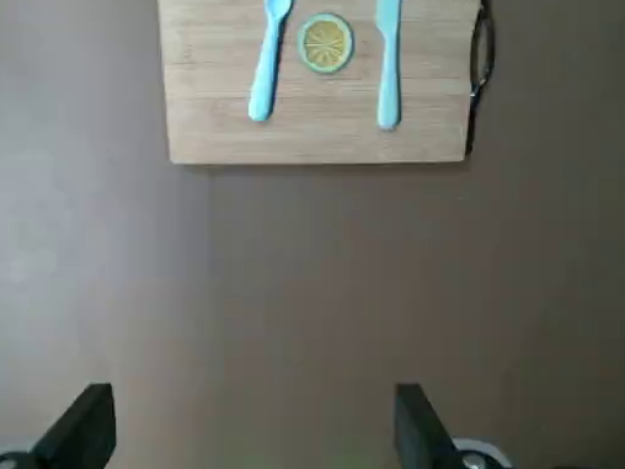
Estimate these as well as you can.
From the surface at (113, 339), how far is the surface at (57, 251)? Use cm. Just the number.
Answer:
13.5
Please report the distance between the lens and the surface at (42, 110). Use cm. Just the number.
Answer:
51.7
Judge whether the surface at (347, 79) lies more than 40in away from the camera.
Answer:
No.
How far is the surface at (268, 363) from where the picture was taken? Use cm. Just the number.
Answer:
63.0
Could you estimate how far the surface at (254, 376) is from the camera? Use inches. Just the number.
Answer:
25.0
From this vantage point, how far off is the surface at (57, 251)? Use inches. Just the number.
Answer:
22.5
